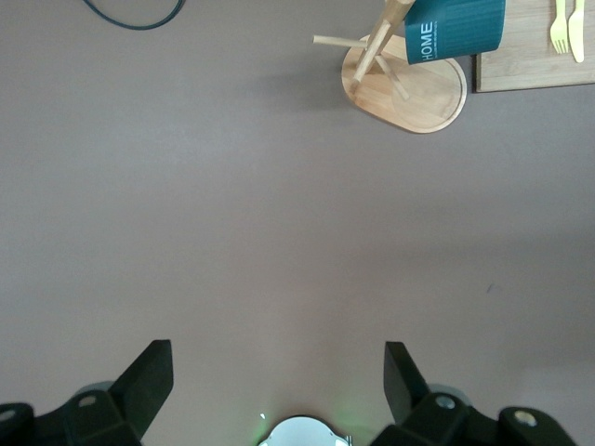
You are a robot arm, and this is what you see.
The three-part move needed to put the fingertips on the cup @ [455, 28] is 16.9 centimeters to the right, 24.8 centimeters up and 22.6 centimeters forward.
